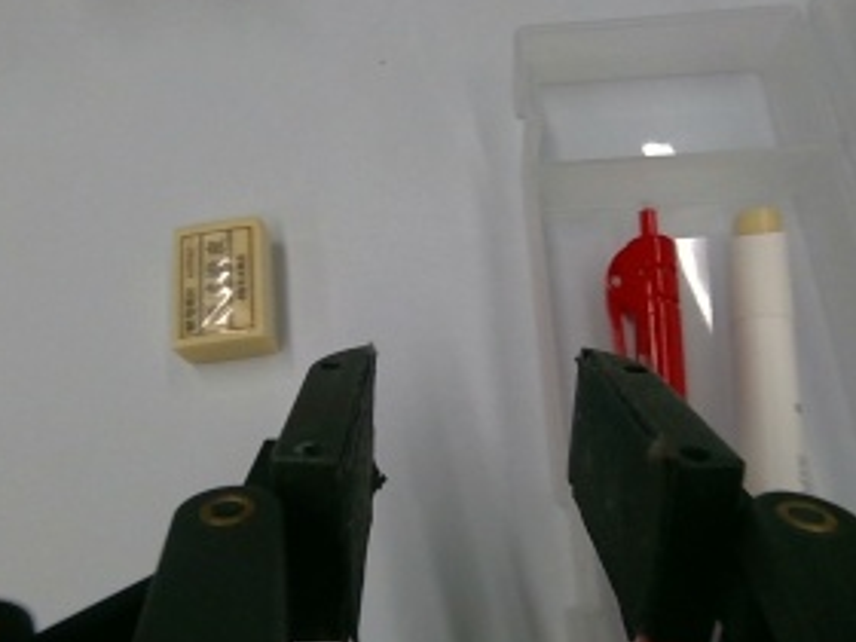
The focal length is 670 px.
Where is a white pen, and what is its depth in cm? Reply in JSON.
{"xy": [765, 353], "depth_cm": 14.1}
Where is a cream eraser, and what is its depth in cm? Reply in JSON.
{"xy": [224, 288], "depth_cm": 15.7}
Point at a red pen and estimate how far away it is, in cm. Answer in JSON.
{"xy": [655, 313], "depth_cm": 14.9}
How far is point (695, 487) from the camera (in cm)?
6.9
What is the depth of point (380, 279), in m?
0.169
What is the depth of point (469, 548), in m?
0.144
